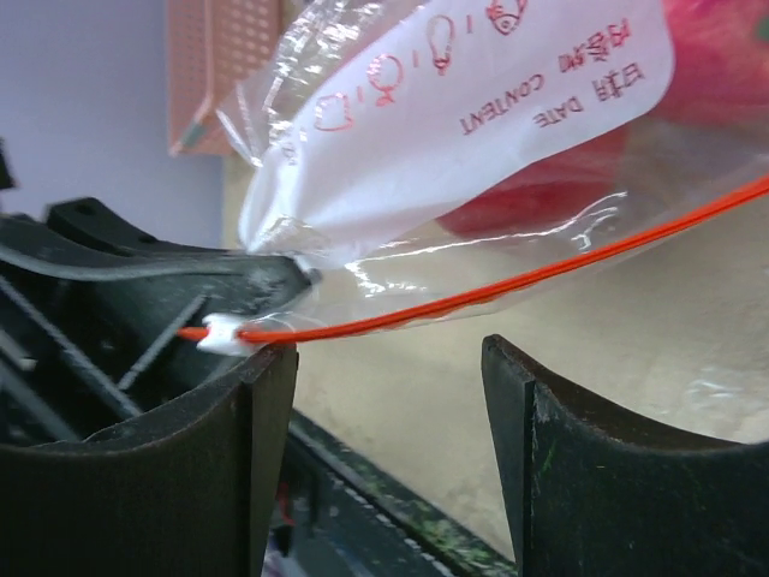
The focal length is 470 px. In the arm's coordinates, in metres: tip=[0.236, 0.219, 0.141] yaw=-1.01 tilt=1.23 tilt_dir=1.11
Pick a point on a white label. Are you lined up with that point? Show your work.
White label: at (474, 90)
Spot straight below the gripper: (616, 333)
Error right in the image ≈ 0.040 m, ignoring height (the point only appears left of the landing spot because of the viewpoint)
Error up in the image ≈ 0.066 m
Image right, in the arm's axes = (cos(yaw), sin(yaw)) = (cos(-1.01), sin(-1.01)) = (0.532, -0.847)
Image up, in the arm's axes = (-sin(yaw), cos(yaw)) = (0.847, 0.532)
Move = error right × image right + error up × image up = 0.040 × (0.532, -0.847) + 0.066 × (0.847, 0.532) = (0.077, 0.001) m
Goal = tip + move = (0.236, 0.219) + (0.077, 0.001) = (0.313, 0.220) m
Distance to move = √(0.077² + 0.001²) = 0.077 m
Lined up (within 0.02 m)? 0.077 ≥ 0.02, so no
